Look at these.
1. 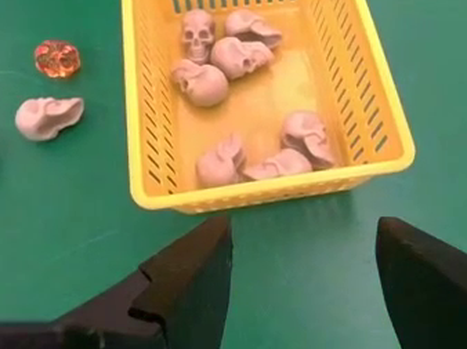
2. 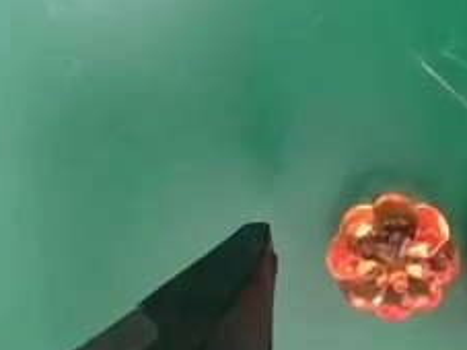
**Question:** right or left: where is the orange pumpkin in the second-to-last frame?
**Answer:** Left.

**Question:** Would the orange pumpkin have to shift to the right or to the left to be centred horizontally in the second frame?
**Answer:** Left.

